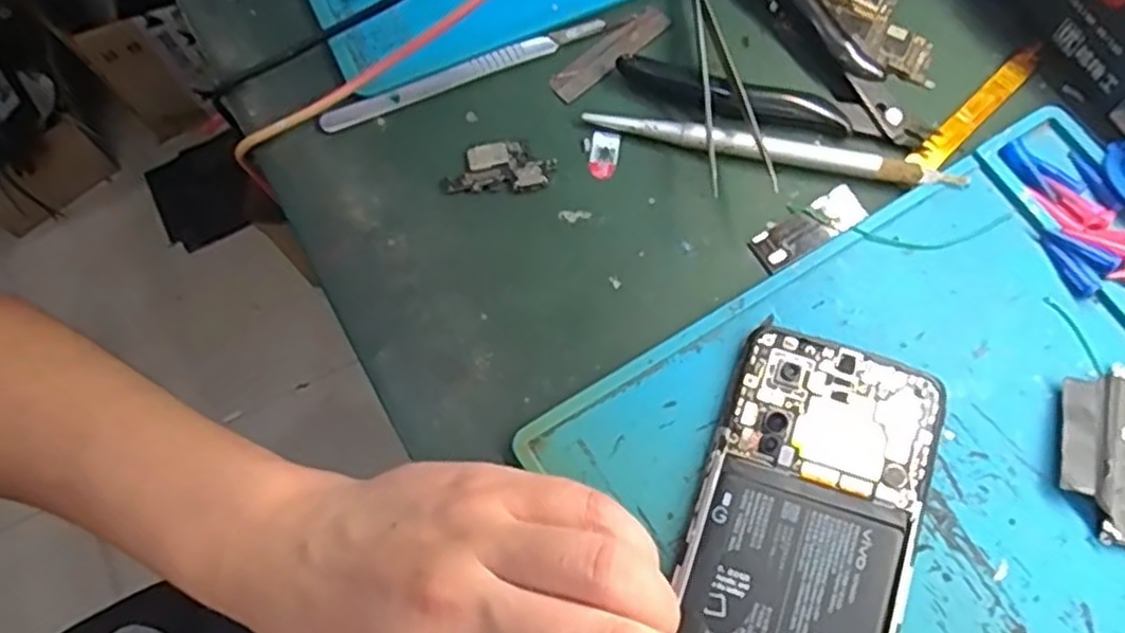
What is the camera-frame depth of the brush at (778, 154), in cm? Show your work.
Edge pixels: (581, 116), (966, 184)
Actual size parallel to the image plane ≈ 14.7 cm
Size in pixels = sqrt((966 - 581)^2 + (184 - 116)^2) = 391 px
Focal length ≈ 770 px
Depth = focal length * actual size / size in pixels = 770 * 14.7 / 391 = 28.9 cm
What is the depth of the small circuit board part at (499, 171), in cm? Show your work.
Edge pixels: (445, 181), (550, 179)
Actual size parallel to the image plane ≈ 4.0 cm
Size in pixels = sqrt((550 - 445)^2 + (181 - 179)^2) = 105 px
Depth = focal length * actual size / size in pixels = 770 * 4.0 / 105 = 29.3 cm
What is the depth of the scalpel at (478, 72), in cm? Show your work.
Edge pixels: (319, 126), (605, 22)
Actual size parallel to the image plane ≈ 11.9 cm
Size in pixels = sqrt((605 - 319)^2 + (126 - 22)^2) = 304 px
Depth = focal length * actual size / size in pixels = 770 * 11.9 / 304 = 30.1 cm
